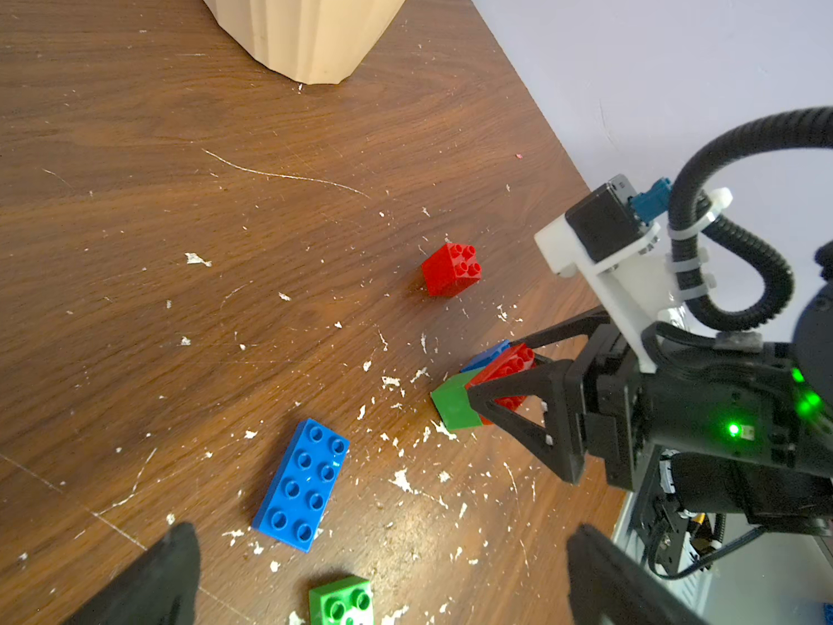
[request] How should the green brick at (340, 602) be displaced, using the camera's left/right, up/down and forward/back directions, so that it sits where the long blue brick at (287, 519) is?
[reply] 3 centimeters left, 4 centimeters up, 0 centimeters forward
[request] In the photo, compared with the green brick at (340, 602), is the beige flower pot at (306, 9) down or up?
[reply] up
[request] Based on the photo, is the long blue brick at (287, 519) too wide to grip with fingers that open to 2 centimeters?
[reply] yes
